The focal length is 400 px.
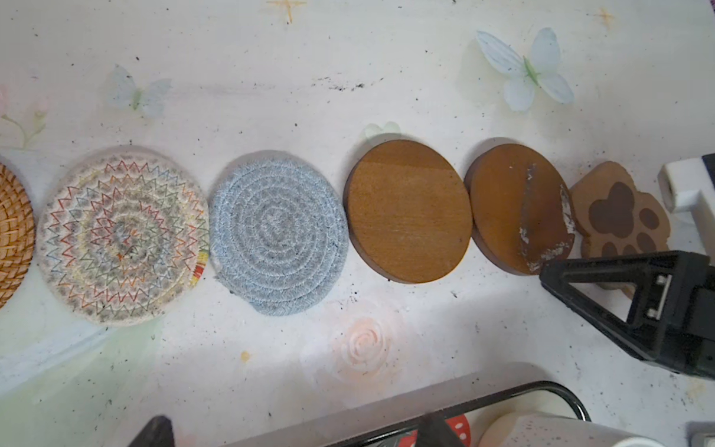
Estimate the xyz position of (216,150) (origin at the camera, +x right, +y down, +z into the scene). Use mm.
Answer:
(-105, -50, 280)

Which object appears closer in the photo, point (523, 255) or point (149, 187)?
point (149, 187)

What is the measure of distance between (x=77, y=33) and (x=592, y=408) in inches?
19.26

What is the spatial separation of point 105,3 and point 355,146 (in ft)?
0.706

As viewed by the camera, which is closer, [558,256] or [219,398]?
[219,398]

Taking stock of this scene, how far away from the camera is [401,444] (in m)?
0.287

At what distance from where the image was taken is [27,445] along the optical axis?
7.93 inches

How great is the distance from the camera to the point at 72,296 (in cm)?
21.8

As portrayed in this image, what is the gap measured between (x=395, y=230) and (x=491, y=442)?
6.04 inches

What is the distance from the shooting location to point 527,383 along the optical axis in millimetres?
348

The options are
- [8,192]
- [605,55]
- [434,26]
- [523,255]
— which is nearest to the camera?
[8,192]

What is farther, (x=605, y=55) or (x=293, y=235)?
(x=605, y=55)

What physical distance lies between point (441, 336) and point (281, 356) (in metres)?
0.128

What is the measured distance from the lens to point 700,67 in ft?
1.787

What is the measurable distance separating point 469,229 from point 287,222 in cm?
15.1

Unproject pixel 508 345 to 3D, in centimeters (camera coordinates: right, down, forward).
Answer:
(11.8, 9.2, 34.8)

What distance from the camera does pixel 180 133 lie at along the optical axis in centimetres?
27.2

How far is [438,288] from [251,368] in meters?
0.158

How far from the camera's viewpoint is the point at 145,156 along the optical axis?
0.251 m

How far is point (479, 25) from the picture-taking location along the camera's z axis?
0.416 meters

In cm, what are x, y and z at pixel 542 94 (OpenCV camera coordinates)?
(18.0, -12.2, 42.8)

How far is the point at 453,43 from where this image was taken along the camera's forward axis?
39.6 cm

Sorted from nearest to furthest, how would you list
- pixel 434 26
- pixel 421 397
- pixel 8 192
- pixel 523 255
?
1. pixel 8 192
2. pixel 421 397
3. pixel 523 255
4. pixel 434 26
